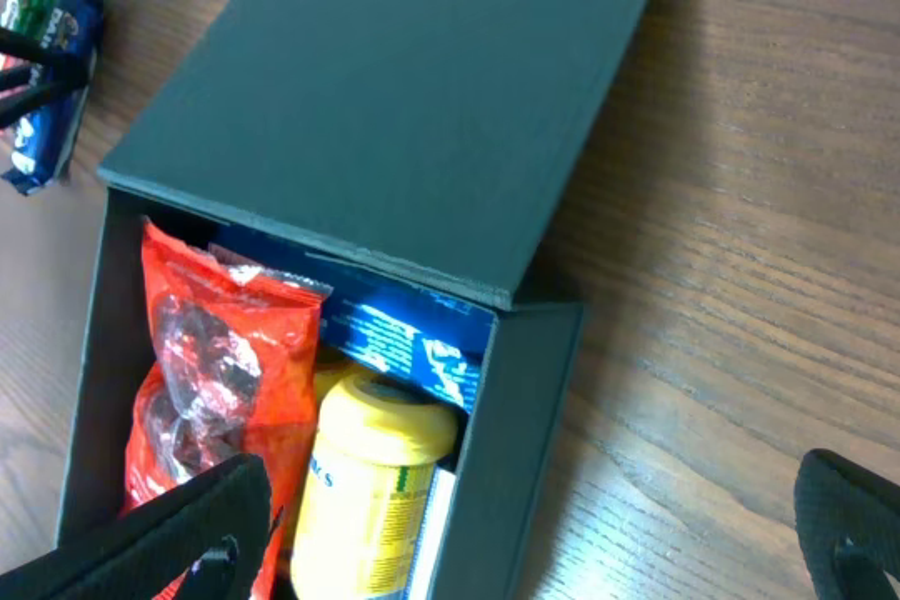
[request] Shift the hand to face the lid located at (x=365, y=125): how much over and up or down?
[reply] 5.9 cm to the left; 4.6 cm up.
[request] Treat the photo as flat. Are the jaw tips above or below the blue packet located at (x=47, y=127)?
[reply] Below.
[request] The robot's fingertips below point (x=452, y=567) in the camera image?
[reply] No.
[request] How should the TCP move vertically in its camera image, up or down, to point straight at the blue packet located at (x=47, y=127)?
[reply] Up.
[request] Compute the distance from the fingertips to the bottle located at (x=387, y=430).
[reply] Around 12.6 cm.
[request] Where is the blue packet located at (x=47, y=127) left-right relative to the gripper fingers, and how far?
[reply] 31.8 cm to the left.
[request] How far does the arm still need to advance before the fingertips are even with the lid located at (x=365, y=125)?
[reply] Around 13.3 cm.
